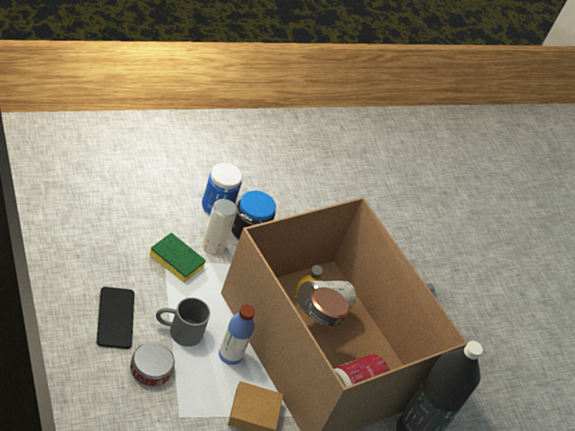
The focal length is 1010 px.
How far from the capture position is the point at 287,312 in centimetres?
195.5

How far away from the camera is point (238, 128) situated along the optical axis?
2551 millimetres

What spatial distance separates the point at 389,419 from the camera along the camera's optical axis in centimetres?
209.0

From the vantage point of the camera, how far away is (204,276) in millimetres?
2208

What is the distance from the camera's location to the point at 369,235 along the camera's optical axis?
2185 millimetres

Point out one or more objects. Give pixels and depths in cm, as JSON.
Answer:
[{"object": "can", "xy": [327, 307], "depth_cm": 200.7}]

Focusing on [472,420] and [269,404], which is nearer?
[269,404]

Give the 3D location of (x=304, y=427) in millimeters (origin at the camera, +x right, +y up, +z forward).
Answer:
(33, -418, 1998)

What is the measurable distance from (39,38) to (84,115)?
1414mm

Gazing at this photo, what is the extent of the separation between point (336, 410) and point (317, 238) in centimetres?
44.4

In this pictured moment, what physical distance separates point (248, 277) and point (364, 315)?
32.6 cm

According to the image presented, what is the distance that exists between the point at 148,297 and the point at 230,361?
0.227 meters

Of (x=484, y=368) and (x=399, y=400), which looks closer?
(x=399, y=400)

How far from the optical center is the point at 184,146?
8.068 feet

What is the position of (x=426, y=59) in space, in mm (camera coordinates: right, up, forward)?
(366, 410, 2665)

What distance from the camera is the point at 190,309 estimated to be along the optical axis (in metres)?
2.092

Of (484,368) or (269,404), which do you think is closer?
(269,404)

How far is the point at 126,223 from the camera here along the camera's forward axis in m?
2.253
